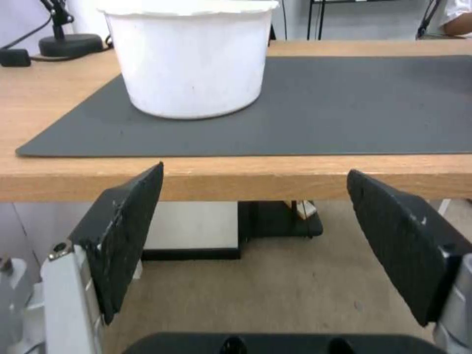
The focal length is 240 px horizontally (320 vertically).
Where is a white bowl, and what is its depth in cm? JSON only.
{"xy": [189, 56], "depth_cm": 25.9}
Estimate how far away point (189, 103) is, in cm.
28.8
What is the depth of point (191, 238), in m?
1.158
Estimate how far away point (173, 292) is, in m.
1.052
